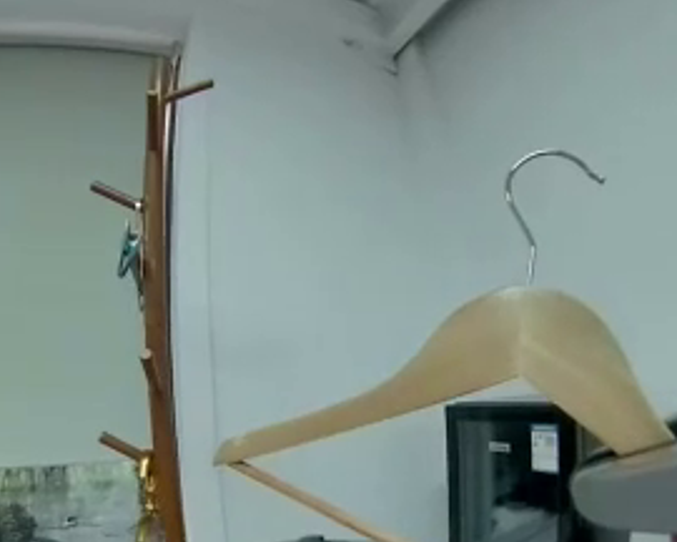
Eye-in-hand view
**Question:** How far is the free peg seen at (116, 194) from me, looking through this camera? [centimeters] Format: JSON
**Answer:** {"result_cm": 54.2}

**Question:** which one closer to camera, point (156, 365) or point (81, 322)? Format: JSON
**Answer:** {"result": "point (156, 365)"}

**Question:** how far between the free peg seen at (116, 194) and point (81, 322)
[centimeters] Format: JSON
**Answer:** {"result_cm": 72.4}

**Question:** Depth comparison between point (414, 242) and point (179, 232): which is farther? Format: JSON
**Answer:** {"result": "point (414, 242)"}

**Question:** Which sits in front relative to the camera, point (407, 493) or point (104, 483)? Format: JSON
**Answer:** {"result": "point (104, 483)"}

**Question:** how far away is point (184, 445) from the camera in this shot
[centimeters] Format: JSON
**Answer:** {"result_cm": 91.1}

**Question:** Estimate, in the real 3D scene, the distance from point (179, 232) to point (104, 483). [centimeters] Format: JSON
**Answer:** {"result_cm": 87.1}

